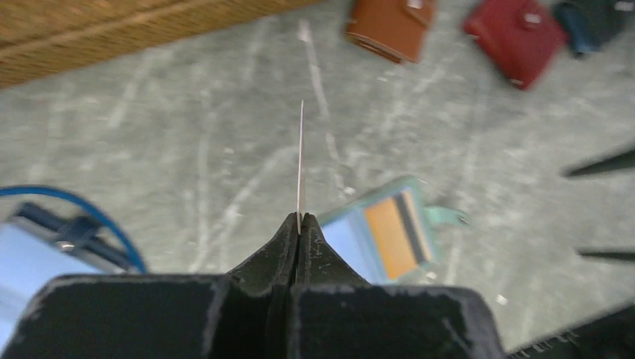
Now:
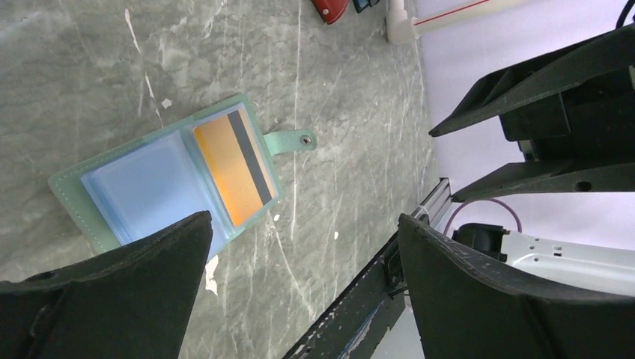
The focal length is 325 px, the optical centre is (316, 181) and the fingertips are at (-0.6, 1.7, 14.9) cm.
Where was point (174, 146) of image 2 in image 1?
[349, 223]
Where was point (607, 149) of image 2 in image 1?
out of view
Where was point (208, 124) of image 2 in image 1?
[375, 205]
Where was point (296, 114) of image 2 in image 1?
[464, 184]
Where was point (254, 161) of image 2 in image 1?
[412, 231]
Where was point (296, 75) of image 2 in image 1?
[469, 150]
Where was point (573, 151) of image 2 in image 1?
out of view
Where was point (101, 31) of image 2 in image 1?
[313, 150]
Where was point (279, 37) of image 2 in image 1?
[455, 118]
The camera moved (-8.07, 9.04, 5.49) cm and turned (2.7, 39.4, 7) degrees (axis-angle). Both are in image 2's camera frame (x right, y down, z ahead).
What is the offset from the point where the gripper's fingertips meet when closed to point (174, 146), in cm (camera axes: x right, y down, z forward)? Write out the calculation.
Same point in image 1: (349, 223)
Lens distortion: small
Without the rotation = (349, 223) rotated by (-2.7, -39.4, -7) degrees = (108, 260)
Shift in y = 260 − 146 = 114 px
Pixels from centre = 260 − 181 = 79 px
Depth = (focal length × move down − pixels from centre × move ahead) / shift = (325 × 9.04 − 79 × 5.49) / 114 = (2938 − 433.71) / 114 = 2504.29 / 114 = 22.0 cm
Right of the camera = (x − centre x) × depth / focal length = (174 − 316) × 22.0 / 325 = -9.6 cm
Down from the camera = (y − centre y) × depth / focal length = (146 − 181) × 22.0 / 325 = -2.4 cm
Offset = (right, down, depth) − fingertips = (-9.6, -2.4, 22.0) − (-0.6, 1.7, 14.9) = (-9.0, -4.1, 7.1) cm
If I closed now, would that point be between the fingertips? no
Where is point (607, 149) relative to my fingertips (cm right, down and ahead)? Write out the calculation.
Same point in image 1: out of view, so can't triangulate
Depth by eye ≈ 21.6 cm
Right of the camera ≈ 19.7 cm
Down from the camera ≈ -2.1 cm
Offset = (right, down, depth) − fingertips = (19.7, -2.1, 21.6) − (-0.6, 1.7, 14.9) = (20.3, -3.8, 6.7) cm
If I closed now, would that point be between the fingertips? no
